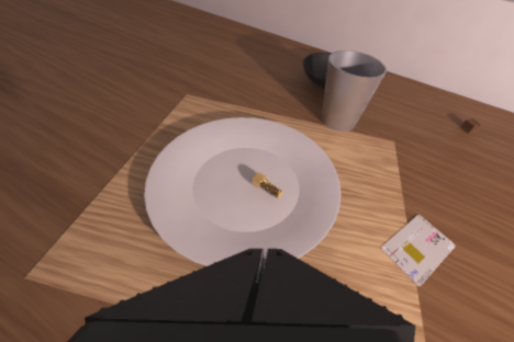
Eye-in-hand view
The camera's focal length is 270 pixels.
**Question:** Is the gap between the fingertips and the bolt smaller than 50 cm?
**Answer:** yep

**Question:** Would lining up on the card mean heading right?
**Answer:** yep

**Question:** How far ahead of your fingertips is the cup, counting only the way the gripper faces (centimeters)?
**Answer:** 32.2 cm

